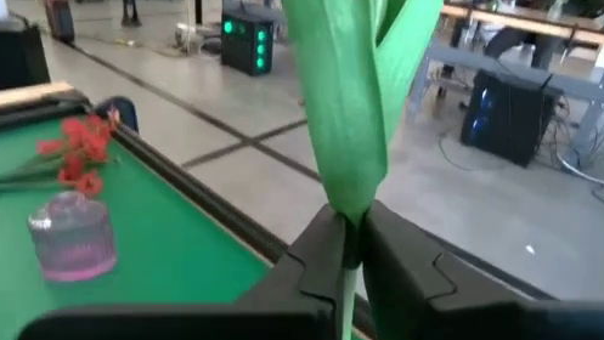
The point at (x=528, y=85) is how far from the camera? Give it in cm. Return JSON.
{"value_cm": 238.4}
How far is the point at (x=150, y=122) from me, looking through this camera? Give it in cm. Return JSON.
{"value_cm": 257.9}
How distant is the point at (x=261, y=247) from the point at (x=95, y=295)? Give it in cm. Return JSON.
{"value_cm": 17.2}
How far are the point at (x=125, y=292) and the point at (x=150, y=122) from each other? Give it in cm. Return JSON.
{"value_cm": 237.6}
